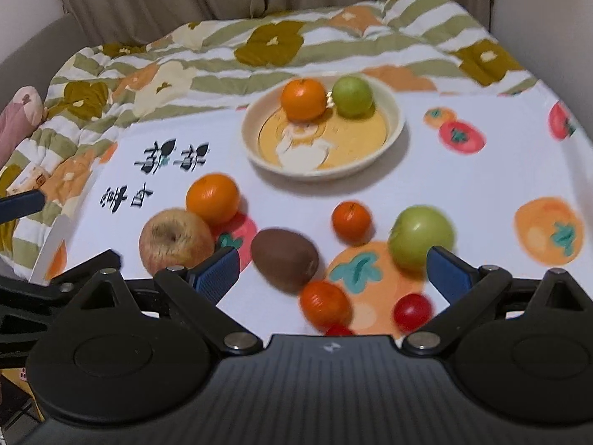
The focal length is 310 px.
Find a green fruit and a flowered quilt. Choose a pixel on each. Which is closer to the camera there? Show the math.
Green fruit: pixel (420, 229), depth ≈ 23.3 cm
Flowered quilt: pixel (417, 40), depth ≈ 83.5 cm
Depths: 23.3 < 83.5
Closer: green fruit
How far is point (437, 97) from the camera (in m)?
0.428
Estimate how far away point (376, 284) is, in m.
0.255
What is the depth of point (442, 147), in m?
0.356
